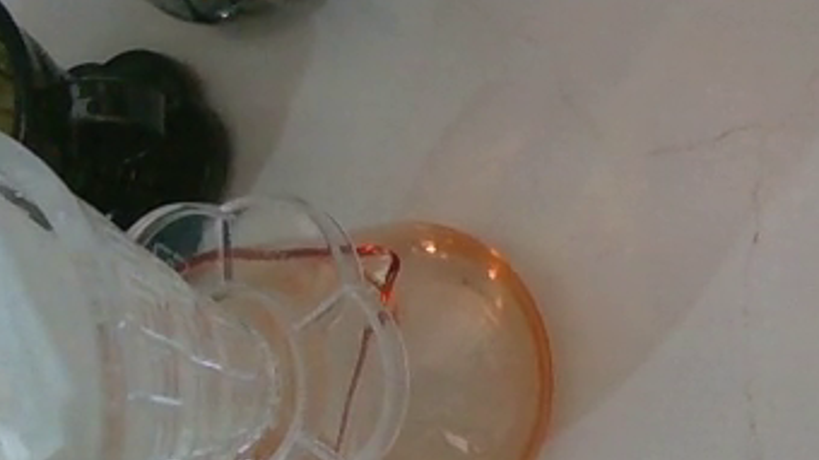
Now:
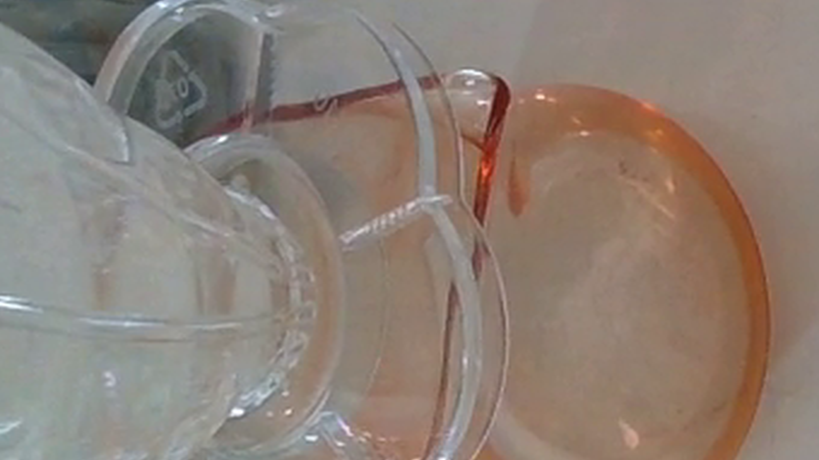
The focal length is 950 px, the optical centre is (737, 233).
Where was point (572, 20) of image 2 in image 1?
out of view
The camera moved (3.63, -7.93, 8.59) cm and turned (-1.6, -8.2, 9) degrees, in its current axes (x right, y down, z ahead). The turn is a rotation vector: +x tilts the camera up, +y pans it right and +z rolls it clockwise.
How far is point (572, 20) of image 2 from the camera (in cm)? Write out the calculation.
Same point in image 1: out of view, so can't triangulate
Depth ≈ 23.0 cm
